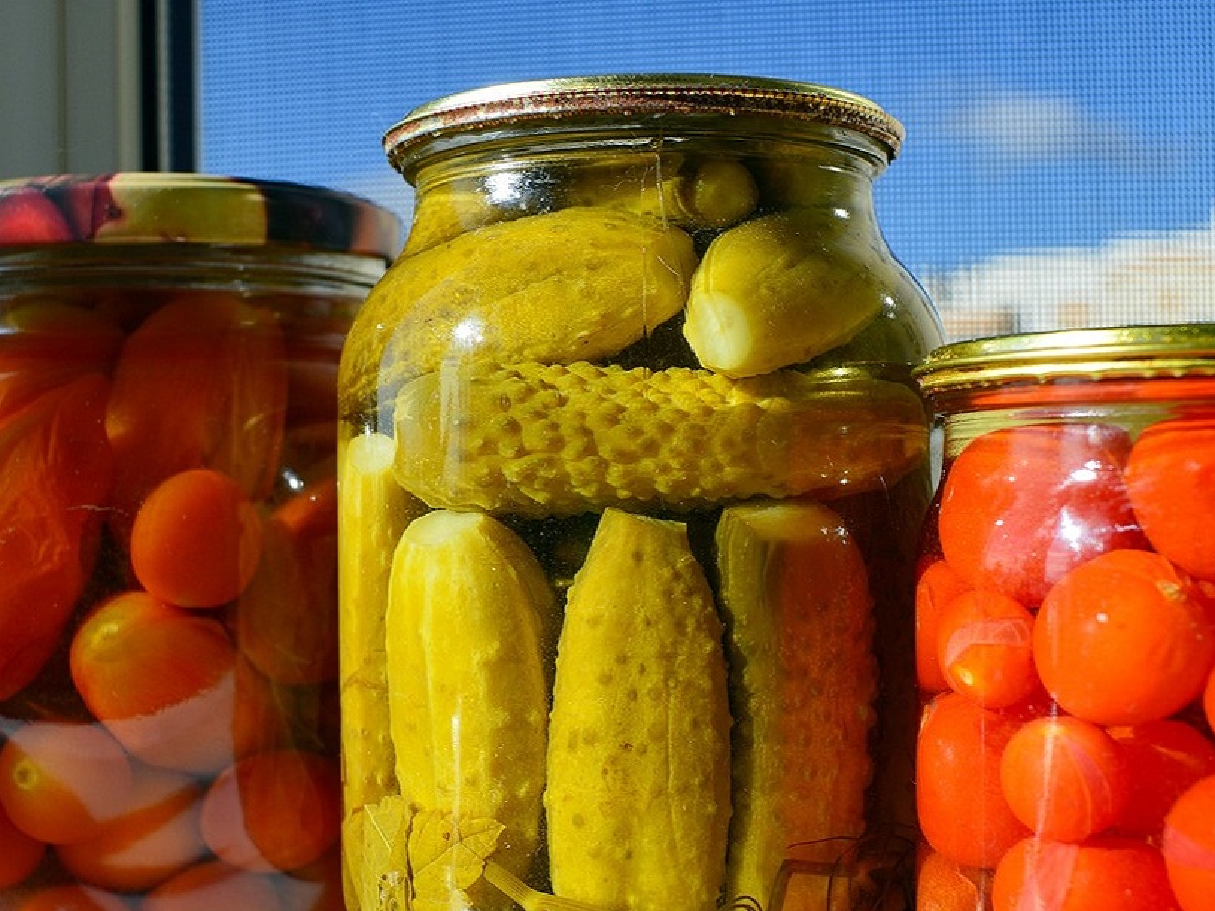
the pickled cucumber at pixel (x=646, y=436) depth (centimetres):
43.0
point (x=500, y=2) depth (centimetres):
66.0
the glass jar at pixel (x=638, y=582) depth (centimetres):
42.9
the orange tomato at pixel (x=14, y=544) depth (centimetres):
48.3
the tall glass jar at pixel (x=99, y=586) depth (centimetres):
48.4
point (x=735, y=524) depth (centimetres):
43.3
